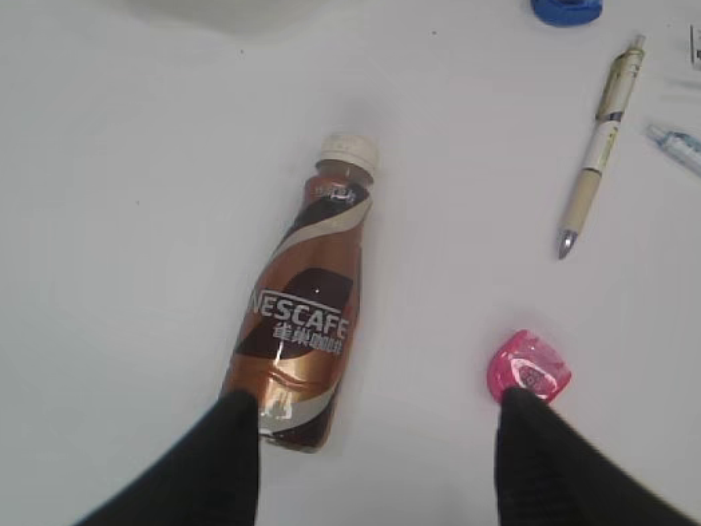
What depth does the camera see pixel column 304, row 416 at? 30.5 centimeters
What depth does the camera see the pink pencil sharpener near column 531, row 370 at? 34.5 centimeters
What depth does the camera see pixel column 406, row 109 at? 39.3 centimeters
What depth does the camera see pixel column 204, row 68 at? 40.0 centimeters
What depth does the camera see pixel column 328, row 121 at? 39.2 centimeters
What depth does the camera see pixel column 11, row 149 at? 39.1 centimeters
